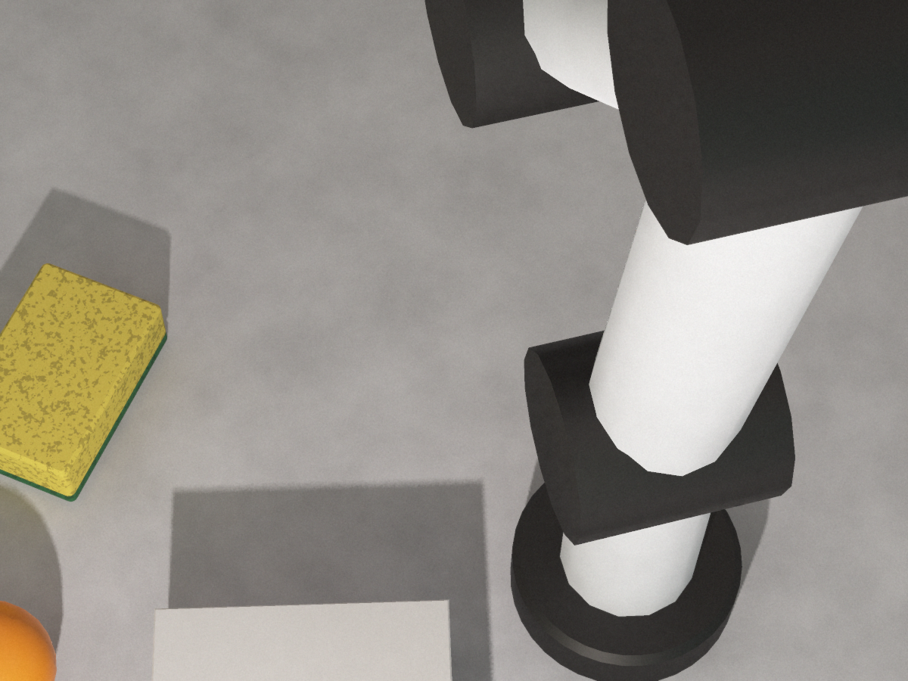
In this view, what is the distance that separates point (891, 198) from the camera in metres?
0.605

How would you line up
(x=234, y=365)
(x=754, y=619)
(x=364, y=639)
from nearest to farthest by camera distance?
(x=364, y=639) → (x=754, y=619) → (x=234, y=365)

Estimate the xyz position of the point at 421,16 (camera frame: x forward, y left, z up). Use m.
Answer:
(1.247, 0.020, 0.199)

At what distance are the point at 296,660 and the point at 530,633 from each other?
0.424 feet

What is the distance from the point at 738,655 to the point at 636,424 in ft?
0.871

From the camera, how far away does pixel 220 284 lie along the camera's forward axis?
115.1cm

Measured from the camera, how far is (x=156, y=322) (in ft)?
3.625

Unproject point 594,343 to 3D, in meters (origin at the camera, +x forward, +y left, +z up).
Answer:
(0.885, -0.061, -0.001)

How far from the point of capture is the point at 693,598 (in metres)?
1.023

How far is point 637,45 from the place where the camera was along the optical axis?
1.977 feet

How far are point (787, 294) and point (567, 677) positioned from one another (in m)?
0.400

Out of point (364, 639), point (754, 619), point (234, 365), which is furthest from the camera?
point (234, 365)

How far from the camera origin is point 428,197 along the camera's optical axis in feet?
3.877

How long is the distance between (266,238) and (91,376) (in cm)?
14.3

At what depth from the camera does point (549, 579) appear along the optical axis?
1028mm

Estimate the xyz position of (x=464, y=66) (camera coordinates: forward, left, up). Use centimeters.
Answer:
(75.2, -0.4, 10.1)

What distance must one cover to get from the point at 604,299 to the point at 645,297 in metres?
0.419

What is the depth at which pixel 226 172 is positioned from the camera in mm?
1189

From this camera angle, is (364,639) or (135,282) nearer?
(364,639)

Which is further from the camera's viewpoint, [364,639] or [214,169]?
[214,169]

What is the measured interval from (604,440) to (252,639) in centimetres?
23.2

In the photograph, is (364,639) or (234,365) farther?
(234,365)

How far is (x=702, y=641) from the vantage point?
3.333 ft
